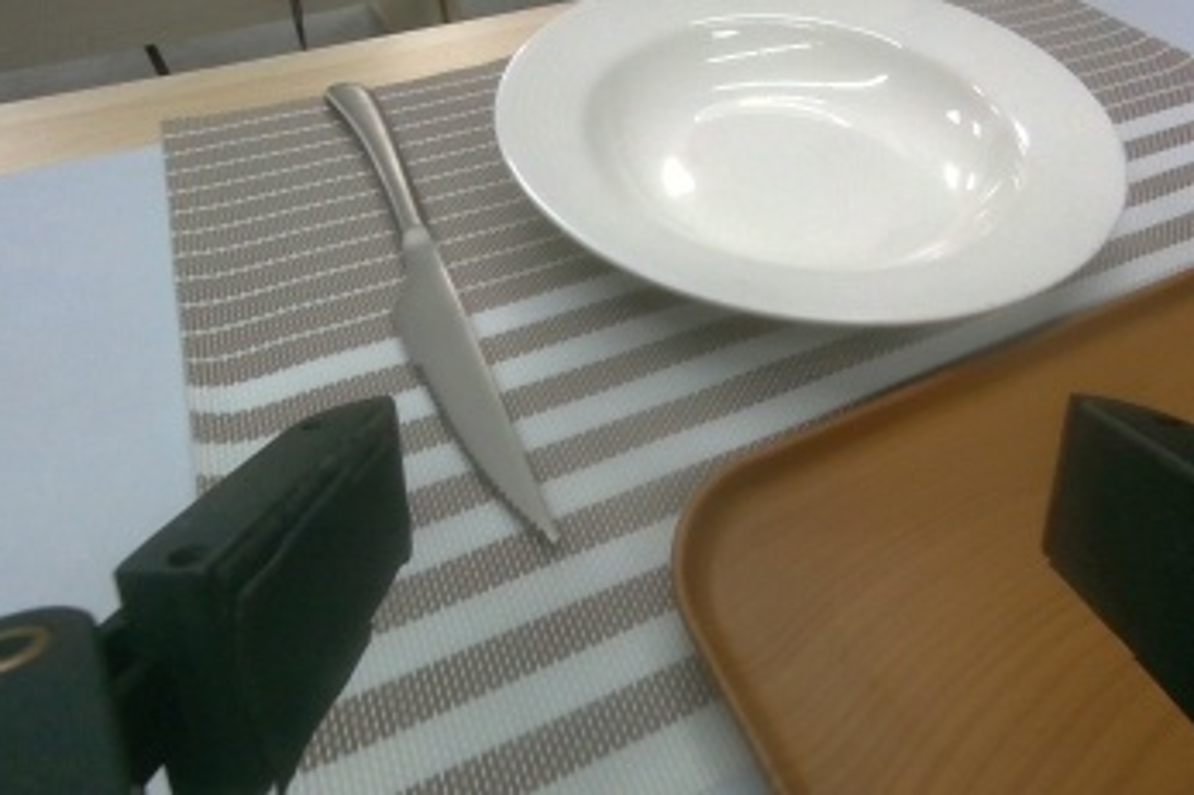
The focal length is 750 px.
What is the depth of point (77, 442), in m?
0.198
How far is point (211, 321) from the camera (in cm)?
22.8
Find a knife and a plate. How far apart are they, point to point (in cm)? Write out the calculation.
Knife: pixel (442, 338), depth ≈ 22.4 cm
Plate: pixel (810, 132), depth ≈ 29.3 cm
Gap across the image ≈ 15.1 cm
Depth gap = 29.3 - 22.4 = 6.9 cm
Distance = √(gap across the image² + depth gap²) = √(15.1² + 6.9²) = 16.6 cm
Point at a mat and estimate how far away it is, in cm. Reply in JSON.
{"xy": [321, 228], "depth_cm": 25.8}
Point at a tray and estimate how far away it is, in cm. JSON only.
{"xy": [989, 655], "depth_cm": 17.0}
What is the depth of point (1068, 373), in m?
0.222
